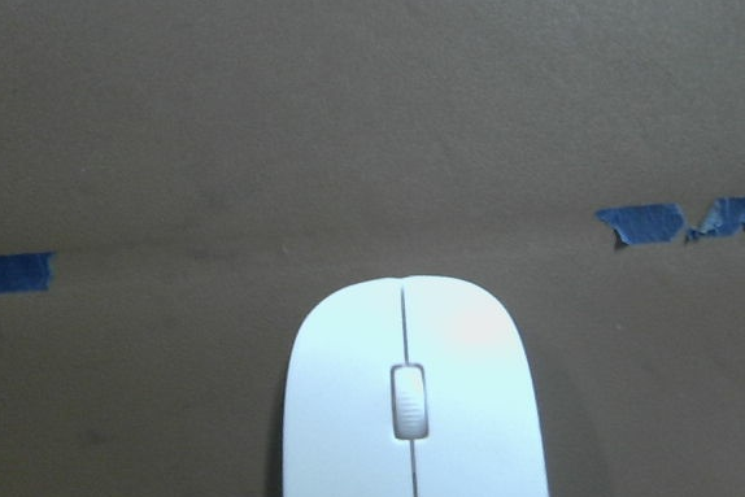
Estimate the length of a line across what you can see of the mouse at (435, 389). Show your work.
True span ≈ 5.4 cm
Edges: (284, 389), (532, 389)
Span in pixels = 532 − 284 = 248 px
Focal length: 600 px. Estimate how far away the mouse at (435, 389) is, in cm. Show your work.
Depth = focal length × true span / span in pixels = 600 × 5.4 / 248 = 13.1 cm
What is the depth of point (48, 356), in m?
0.15
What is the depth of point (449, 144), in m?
0.16
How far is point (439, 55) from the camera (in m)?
0.16
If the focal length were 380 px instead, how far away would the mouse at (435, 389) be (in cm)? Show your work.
Depth = focal length × true span / span in pixels = 380 × 5.4 / 248 = 8.3 cm
